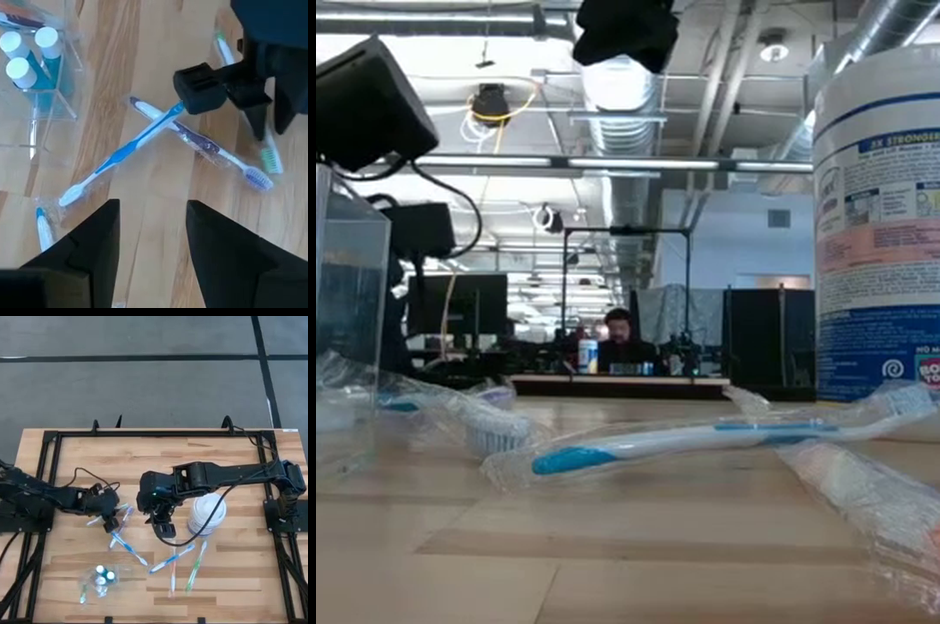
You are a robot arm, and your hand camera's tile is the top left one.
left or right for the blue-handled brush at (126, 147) Left.
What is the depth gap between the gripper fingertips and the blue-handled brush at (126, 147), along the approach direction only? Approx. 8.3 inches.
